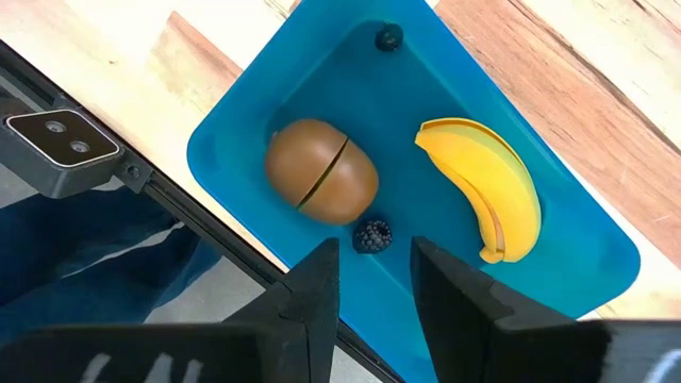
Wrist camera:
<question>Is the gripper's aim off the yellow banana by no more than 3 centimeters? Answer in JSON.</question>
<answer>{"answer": false}</answer>
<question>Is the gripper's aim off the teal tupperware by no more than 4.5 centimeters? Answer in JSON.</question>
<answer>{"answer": false}</answer>
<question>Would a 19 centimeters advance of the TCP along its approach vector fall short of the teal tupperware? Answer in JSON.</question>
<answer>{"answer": false}</answer>
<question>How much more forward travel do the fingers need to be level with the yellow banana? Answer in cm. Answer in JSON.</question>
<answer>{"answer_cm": 7.4}</answer>
